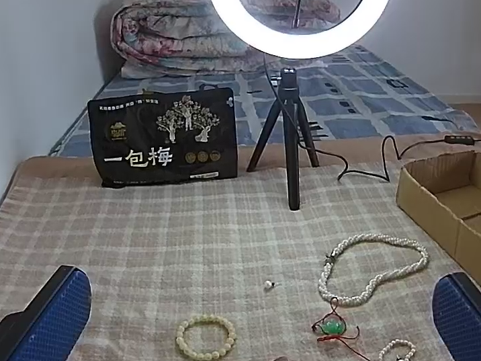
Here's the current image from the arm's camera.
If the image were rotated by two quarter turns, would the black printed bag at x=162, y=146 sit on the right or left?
right
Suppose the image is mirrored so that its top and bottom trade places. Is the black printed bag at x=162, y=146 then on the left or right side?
left
